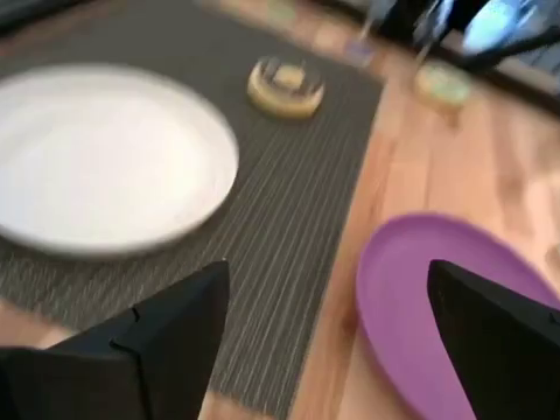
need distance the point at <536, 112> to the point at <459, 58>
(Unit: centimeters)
16.4 centimeters

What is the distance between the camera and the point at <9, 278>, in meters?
0.230 meters

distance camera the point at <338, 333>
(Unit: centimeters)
26.3 centimeters

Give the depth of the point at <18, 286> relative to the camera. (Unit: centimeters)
22.8 centimeters

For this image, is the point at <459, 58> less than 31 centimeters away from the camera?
no

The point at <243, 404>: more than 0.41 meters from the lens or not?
no

